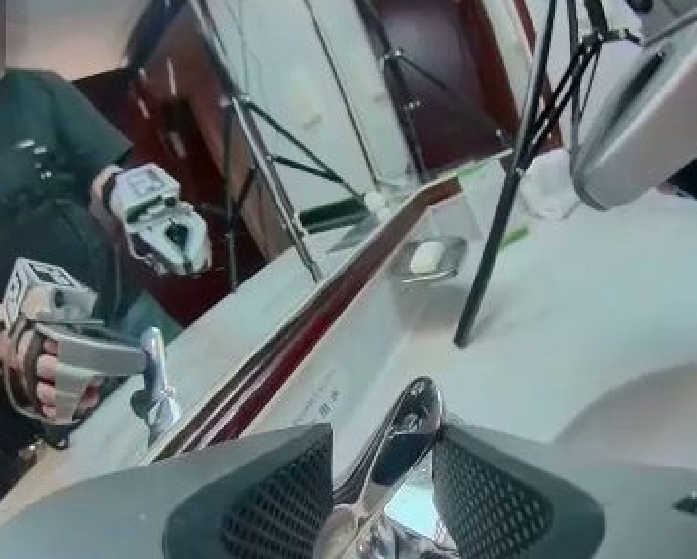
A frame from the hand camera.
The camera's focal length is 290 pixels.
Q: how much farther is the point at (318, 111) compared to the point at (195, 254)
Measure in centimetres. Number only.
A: 38.8
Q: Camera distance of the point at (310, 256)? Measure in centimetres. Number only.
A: 44.9
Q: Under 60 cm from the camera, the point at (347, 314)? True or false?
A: true
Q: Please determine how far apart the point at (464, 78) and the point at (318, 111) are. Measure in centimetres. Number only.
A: 40.8
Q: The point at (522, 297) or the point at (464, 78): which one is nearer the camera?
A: point at (522, 297)
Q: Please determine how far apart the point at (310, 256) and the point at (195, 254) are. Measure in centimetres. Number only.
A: 16.5
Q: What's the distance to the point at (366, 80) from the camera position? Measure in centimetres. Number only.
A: 68.1
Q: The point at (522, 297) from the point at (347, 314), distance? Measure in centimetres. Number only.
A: 22.9
